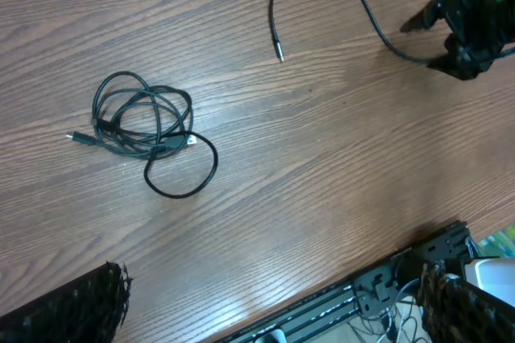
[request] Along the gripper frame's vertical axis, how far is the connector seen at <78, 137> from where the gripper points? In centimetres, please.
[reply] It's 6.2 cm down.
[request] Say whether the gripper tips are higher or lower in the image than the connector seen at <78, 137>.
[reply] The gripper tips are lower in the image.
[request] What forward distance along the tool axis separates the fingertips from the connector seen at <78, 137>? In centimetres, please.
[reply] About 30.3 cm along the axis.
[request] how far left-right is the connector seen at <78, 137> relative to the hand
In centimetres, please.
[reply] Estimate: 25.6 cm to the left.
